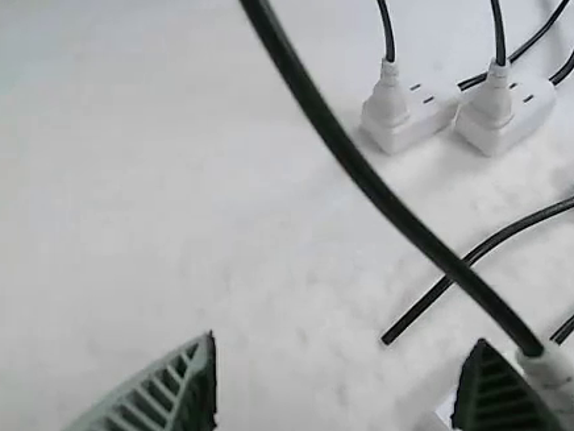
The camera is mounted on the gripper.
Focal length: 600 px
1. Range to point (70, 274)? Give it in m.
Close to 0.277 m.
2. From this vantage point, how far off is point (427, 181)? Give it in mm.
Approximately 296 mm.
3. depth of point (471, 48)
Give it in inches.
That's 13.3 in.
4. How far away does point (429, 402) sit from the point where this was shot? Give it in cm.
It's about 24.9 cm away.
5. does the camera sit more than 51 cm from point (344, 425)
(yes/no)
no
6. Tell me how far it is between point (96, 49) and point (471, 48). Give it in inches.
Around 8.3 in.
